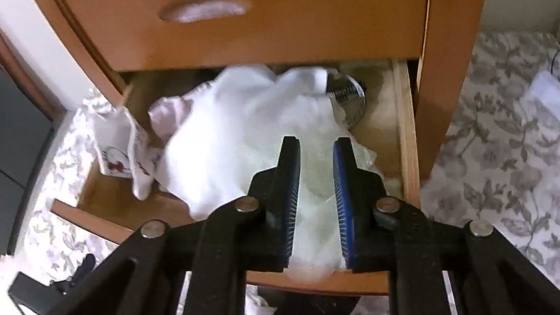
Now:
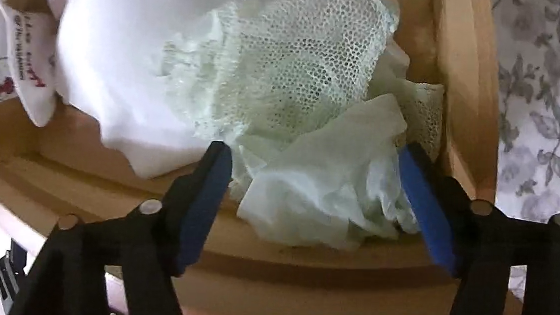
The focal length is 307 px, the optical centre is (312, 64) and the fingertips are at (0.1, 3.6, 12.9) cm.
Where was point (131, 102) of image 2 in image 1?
[225, 191]
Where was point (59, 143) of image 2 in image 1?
[145, 216]
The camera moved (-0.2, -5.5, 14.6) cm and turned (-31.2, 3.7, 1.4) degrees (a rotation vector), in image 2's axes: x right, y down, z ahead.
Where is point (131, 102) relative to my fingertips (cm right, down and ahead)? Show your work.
Same point in image 1: (225, 191)
Lens distortion: too large to triangulate
Depth by eye ≈ 15.7 cm
Right of the camera ≈ -10.7 cm
Down from the camera ≈ 2.3 cm
From the fingertips = (right, down, depth) - fingertips = (-10.7, 2.3, 15.7) - (0.1, 3.6, 12.9) = (-10.8, -1.3, 2.8) cm
Between the fingers? no
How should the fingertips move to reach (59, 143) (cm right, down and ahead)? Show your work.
Same point in image 1: (145, 216)
Lens distortion: too large to triangulate
Depth by eye ≈ 19.2 cm
Right of the camera ≈ -22.0 cm
Down from the camera ≈ 6.9 cm
From the fingertips = (right, down, depth) - fingertips = (-22.0, 6.9, 19.2) - (0.1, 3.6, 12.9) = (-22.1, 3.3, 6.3) cm
Between the fingers? no
